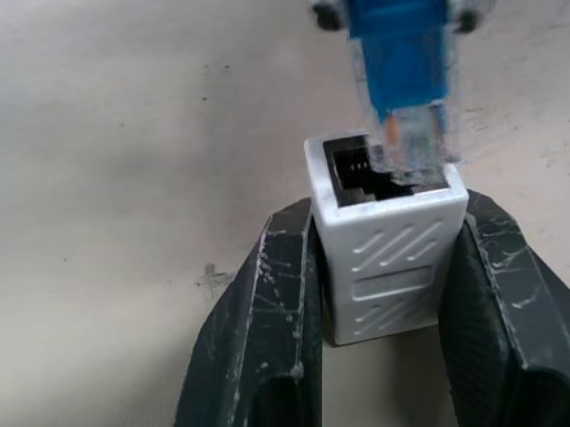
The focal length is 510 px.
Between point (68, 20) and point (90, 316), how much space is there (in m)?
0.10

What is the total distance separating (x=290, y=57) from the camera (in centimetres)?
13.0

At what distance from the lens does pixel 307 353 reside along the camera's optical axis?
0.06 metres

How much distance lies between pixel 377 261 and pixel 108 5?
125mm

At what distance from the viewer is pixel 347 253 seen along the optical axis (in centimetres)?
7.4

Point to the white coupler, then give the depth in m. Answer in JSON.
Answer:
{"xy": [386, 244], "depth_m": 0.073}

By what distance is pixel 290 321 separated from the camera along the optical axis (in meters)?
0.06

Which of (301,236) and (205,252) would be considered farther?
(205,252)

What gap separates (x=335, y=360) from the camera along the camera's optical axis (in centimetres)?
9.0

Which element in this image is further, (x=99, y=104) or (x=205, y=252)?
(x=99, y=104)

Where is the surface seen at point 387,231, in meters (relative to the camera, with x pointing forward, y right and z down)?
(0.072, 0.014, 0.003)

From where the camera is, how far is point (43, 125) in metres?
0.13

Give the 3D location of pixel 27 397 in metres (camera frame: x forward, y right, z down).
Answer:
(0.092, -0.043, 0.031)

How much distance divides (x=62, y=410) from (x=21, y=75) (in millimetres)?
93

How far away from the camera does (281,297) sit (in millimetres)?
67

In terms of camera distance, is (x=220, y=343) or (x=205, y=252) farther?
(x=205, y=252)

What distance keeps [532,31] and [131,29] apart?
4.30 inches

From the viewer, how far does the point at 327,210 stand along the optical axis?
2.80 inches
